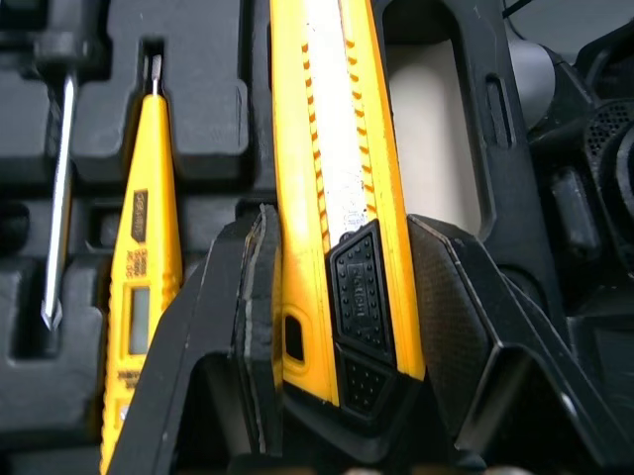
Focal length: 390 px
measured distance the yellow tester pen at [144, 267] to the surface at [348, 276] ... 52 mm
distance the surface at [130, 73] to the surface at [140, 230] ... 49 mm
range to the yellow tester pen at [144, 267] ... 98 mm
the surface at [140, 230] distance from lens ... 101 mm
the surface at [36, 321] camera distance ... 96 mm
